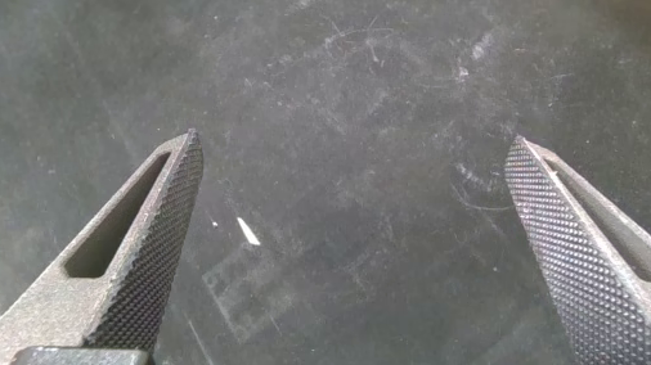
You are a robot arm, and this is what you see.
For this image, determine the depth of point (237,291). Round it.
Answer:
26 centimeters
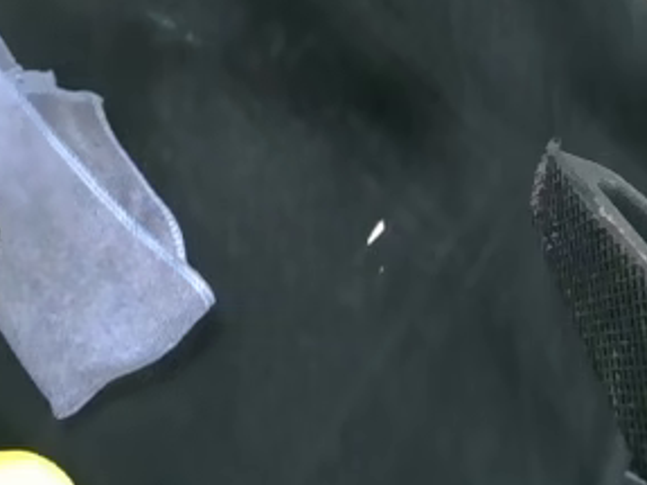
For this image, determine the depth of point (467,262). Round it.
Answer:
48 centimeters
